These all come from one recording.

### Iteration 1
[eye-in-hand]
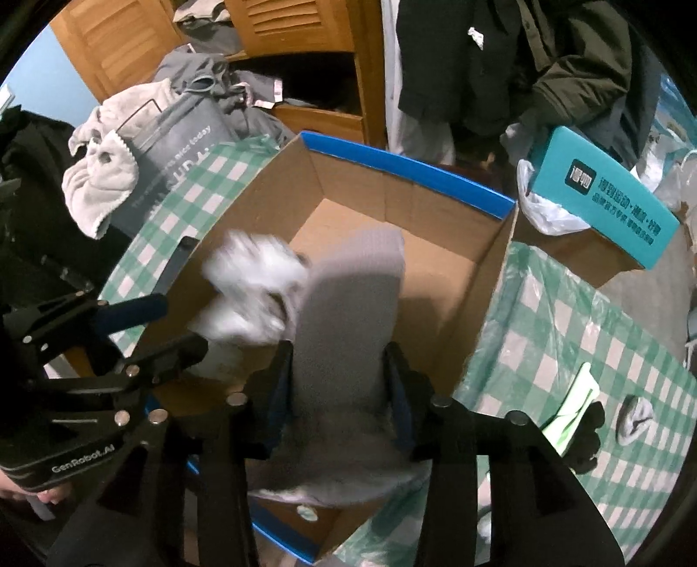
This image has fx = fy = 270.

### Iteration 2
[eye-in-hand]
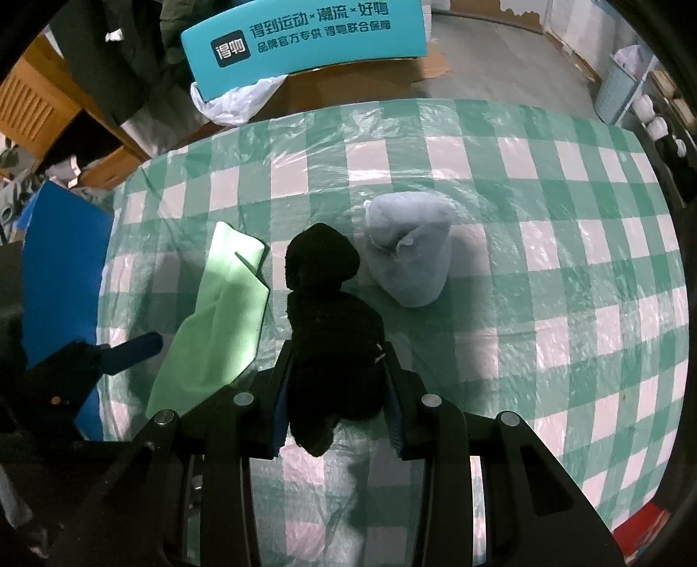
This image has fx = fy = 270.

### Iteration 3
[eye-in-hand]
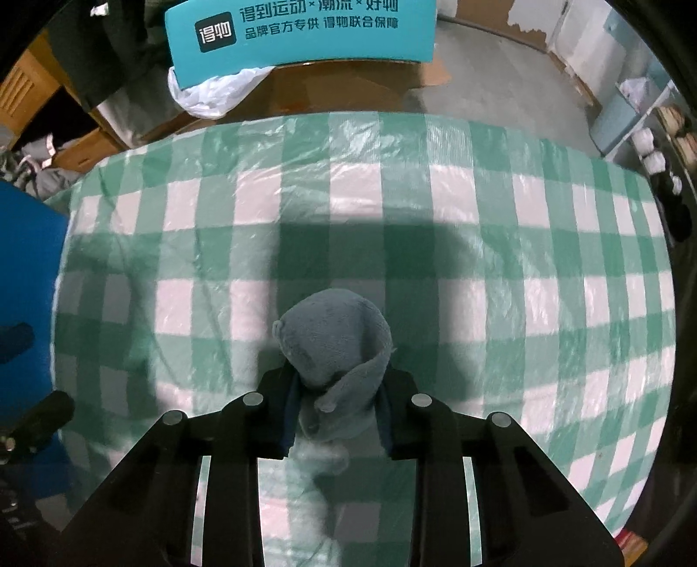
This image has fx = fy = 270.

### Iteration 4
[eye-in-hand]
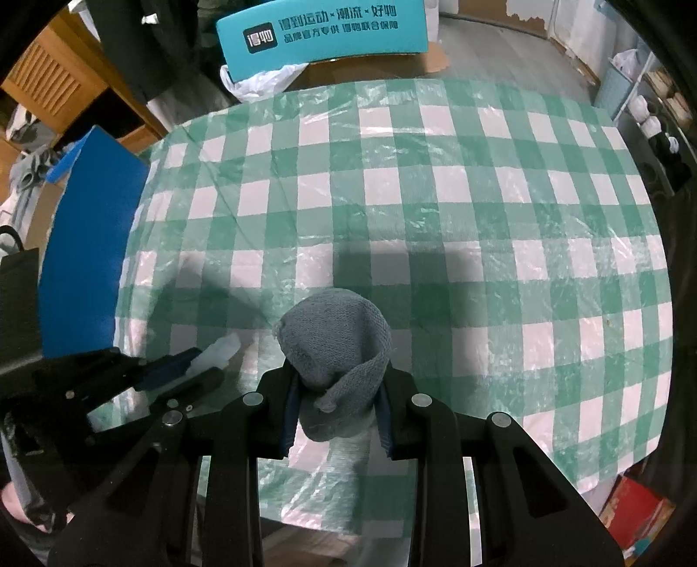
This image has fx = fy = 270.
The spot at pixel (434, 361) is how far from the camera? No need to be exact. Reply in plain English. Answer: The camera depth at the spot at pixel (434, 361) is 0.17 m.
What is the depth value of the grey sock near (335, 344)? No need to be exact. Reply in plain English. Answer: Along the camera's viewing axis, the grey sock near (335, 344) is 0.09 m out.
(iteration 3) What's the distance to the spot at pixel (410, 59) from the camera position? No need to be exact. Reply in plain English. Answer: The distance between the lens and the spot at pixel (410, 59) is 0.25 m.
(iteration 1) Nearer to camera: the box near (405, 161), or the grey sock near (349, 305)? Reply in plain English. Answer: In the depth comparison of the box near (405, 161) and the grey sock near (349, 305), the closer one is the grey sock.
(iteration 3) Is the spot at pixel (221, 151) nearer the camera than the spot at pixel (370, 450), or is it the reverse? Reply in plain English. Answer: Of the spot at pixel (221, 151) and the spot at pixel (370, 450), the camera is closer to the spot at pixel (370, 450).
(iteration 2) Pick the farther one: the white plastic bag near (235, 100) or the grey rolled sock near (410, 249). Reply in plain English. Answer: Between the grey rolled sock near (410, 249) and the white plastic bag near (235, 100), the one that lies farther from the camera is the white plastic bag.
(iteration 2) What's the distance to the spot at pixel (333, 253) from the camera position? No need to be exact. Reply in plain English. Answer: In camera coordinates, the spot at pixel (333, 253) has a depth of 0.11 m.
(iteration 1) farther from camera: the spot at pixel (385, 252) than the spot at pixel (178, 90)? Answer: no
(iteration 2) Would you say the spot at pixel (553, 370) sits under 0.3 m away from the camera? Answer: yes
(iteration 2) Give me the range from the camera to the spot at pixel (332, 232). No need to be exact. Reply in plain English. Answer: From the lens, the spot at pixel (332, 232) is about 0.12 m away.
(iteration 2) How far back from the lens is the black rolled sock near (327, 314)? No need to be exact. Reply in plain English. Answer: The camera sees the black rolled sock near (327, 314) at a depth of 0.10 m.
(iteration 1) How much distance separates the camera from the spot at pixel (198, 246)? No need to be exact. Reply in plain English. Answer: From the lens, the spot at pixel (198, 246) is about 0.22 m away.
